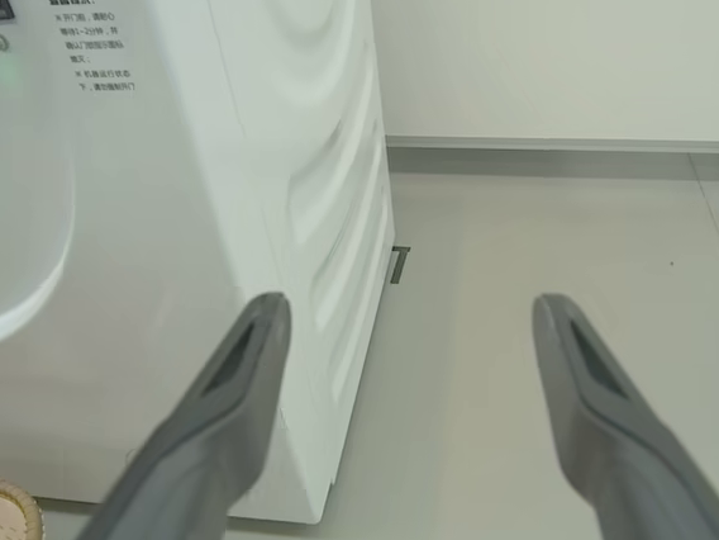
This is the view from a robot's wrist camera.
Please compute the straight-line distance between the point at (220, 297) and the point at (381, 173). [inches] Leave out the unit.
15.9
Where along the depth axis is the point at (648, 45), counting from the camera? [inches] Leave out the unit.
30.9
What distance is the point at (368, 256) from the camera at? [inches] Leave out the unit.
27.6
Does the point at (381, 173) sit beyond the 55 inches mark from the camera? (yes/no)
no
